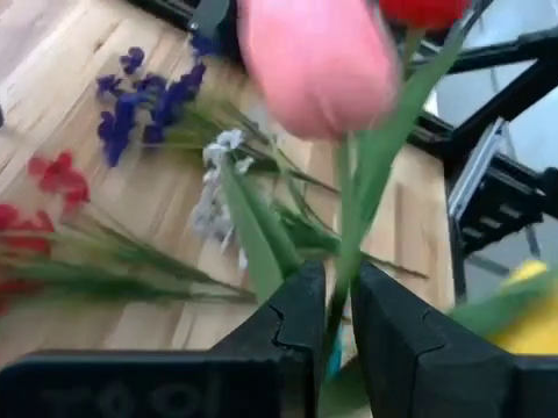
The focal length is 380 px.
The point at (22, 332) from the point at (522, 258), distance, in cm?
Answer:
Around 233.8 centimetres, point to point.
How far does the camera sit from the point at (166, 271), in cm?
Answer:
Close to 33.9 centimetres.
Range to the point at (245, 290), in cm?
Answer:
The point at (245, 290) sits about 35.8 centimetres away.
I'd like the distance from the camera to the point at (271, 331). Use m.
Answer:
0.063 metres, roughly.
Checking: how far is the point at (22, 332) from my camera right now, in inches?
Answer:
Estimated at 11.1 inches.
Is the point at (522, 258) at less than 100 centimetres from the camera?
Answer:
Nope
